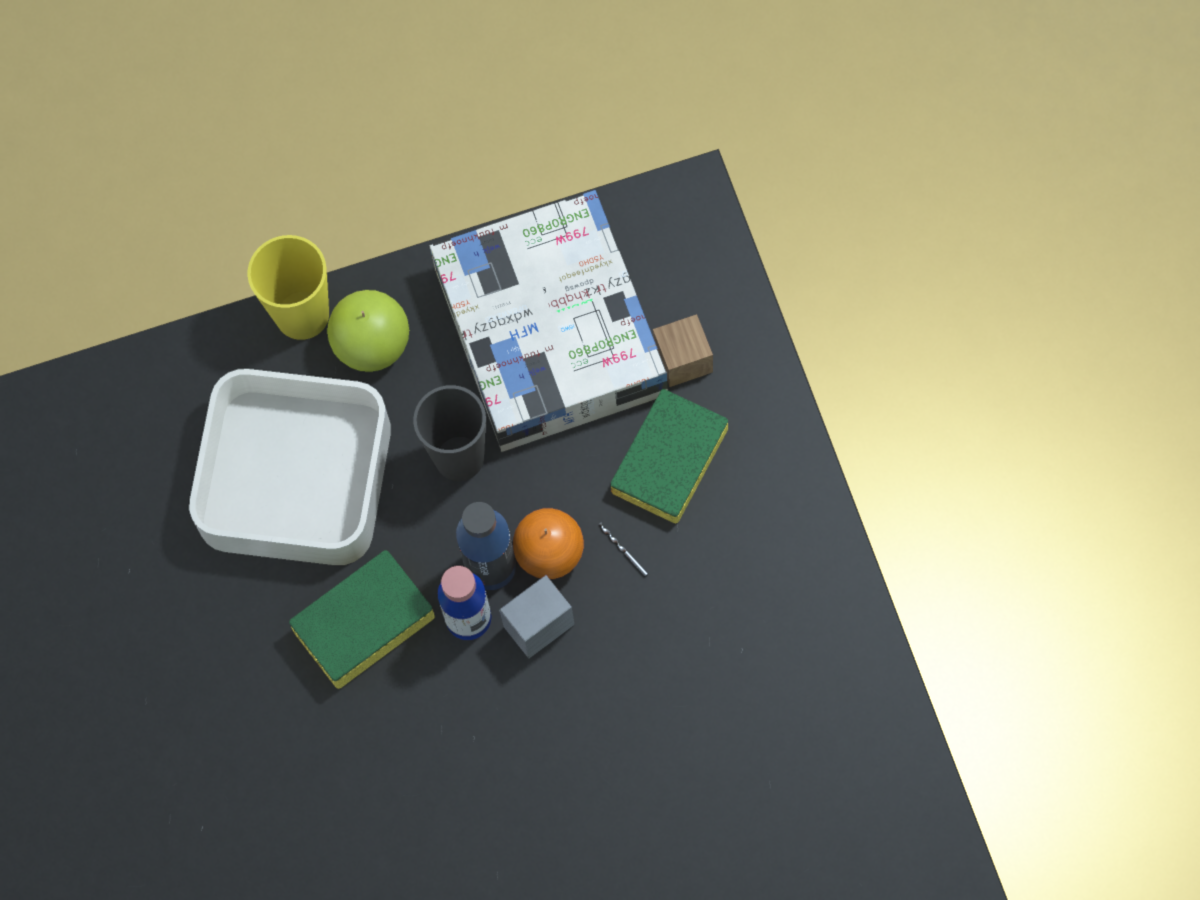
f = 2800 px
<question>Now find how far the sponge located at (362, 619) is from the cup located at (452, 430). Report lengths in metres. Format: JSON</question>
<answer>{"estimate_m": 0.21}</answer>
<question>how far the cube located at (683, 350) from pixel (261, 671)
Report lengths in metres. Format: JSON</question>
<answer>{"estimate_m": 0.50}</answer>
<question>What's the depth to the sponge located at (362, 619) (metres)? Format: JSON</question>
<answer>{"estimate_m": 2.61}</answer>
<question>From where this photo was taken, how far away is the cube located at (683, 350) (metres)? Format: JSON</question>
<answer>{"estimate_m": 2.68}</answer>
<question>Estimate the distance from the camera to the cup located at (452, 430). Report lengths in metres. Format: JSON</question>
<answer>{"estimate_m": 2.69}</answer>
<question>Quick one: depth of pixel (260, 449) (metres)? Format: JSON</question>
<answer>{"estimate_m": 2.71}</answer>
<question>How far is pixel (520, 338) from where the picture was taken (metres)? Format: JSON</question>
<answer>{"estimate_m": 2.68}</answer>
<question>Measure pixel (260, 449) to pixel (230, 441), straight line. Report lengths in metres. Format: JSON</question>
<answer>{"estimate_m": 0.03}</answer>
